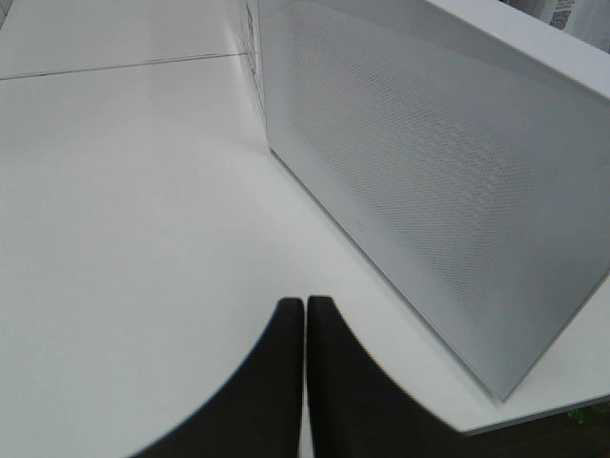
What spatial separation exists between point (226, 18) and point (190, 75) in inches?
5.91

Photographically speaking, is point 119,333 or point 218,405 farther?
point 119,333

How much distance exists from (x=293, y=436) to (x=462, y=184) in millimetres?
224

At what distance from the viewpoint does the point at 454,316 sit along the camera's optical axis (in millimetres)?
323

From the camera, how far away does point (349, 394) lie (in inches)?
2.94

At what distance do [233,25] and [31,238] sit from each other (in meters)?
0.41

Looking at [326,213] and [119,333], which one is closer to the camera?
[119,333]

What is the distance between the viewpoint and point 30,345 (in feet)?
1.16

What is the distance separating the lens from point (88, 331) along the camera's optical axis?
0.36 meters

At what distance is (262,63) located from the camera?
0.43 m

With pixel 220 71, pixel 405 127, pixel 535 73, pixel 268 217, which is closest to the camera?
pixel 535 73

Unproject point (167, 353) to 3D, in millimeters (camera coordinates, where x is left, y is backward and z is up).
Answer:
(100, -347, -106)

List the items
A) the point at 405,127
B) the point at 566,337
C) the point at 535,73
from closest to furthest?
the point at 535,73
the point at 405,127
the point at 566,337

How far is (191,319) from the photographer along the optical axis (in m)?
0.36

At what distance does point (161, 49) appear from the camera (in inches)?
25.18

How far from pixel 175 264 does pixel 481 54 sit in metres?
0.29

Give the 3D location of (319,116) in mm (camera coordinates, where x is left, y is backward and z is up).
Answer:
(-13, -378, 73)

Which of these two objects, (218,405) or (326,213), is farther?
(326,213)

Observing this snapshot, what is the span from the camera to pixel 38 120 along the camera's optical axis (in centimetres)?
53.7

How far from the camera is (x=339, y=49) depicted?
319 mm

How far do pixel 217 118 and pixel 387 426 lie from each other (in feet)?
1.65

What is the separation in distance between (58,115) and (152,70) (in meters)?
0.13

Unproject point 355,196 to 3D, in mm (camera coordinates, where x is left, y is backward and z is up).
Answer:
(-42, -379, 10)
